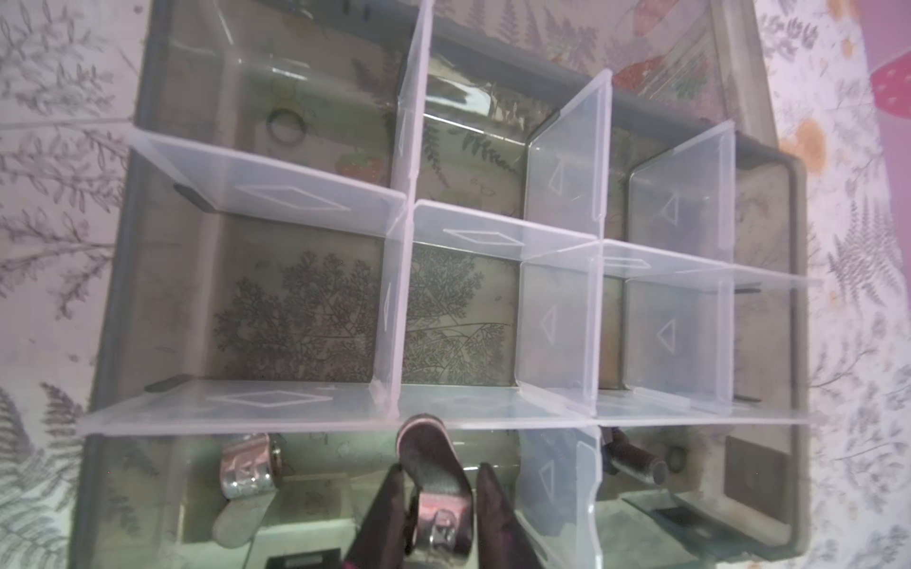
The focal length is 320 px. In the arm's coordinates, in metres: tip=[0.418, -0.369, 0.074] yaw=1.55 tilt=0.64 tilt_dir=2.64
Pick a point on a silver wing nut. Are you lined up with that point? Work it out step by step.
Silver wing nut: at (433, 492)
Spot straight below the gripper: (445, 475)
Offset right in the image ≈ -0.006 m
Offset up in the image ≈ 0.000 m
Image right, in the arm's axes = (cos(yaw), sin(yaw)) = (cos(1.55), sin(1.55)) = (0.021, 1.000)
Image up, in the arm's axes = (-sin(yaw), cos(yaw)) = (-1.000, 0.021)
Move = offset right × image right + offset up × image up = -0.006 × (0.021, 1.000) + 0.000 × (-1.000, 0.021) = (0.000, -0.006) m
New position = tip + move = (0.418, -0.369) + (0.000, -0.006) = (0.418, -0.375) m
Distance to move = √(0.000² + (-0.006)²) = 0.006 m
Lined up (within 0.02 m)? 0.006 < 0.02, so yes
